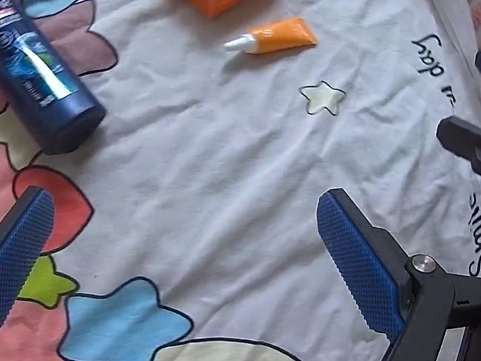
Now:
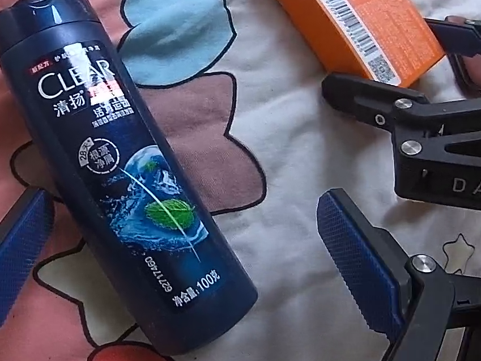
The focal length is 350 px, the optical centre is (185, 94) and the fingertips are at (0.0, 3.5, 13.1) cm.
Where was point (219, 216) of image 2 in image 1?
[85, 76]
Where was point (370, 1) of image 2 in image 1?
out of view
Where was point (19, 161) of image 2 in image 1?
out of view
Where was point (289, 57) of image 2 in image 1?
out of view
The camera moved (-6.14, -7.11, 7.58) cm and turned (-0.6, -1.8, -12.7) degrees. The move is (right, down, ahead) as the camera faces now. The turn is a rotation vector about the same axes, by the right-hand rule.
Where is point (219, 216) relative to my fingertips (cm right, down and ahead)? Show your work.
Same point in image 1: (85, 76)
Lens distortion: small
Without the rotation = (85, 76) rotated by (0.6, 1.8, 12.7) degrees = (103, 52)
Parallax in y = 52 - 216 = -164 px
Pixels from centre = 52 - 94 = -42 px
Depth = (focal length * move down - pixels from centre * move ahead) / parallax = (350 * (-7.11) - (-42) * 7.58) / (-164) = (-2488.5 - (-318.36)) / (-164) = -2170.14 / (-164) = 13.2 cm
Right of the camera: about 1.4 cm
Down from the camera: about 4.8 cm
Offset = (right, down, depth) - fingertips = (1.4, 4.8, 13.2) - (0.0, 3.5, 13.1) = (1.4, 1.3, 0.1) cm
Between the fingers? maybe
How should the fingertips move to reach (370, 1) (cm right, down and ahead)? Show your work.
Same point in image 1: out of view, so can't triangulate
Estimated depth: about 16.0 cm
Right of the camera: about 9.7 cm
Down from the camera: about -4.9 cm
Offset = (right, down, depth) - fingertips = (9.7, -4.9, 16.0) - (0.0, 3.5, 13.1) = (9.7, -8.4, 2.9) cm
Between the fingers? no
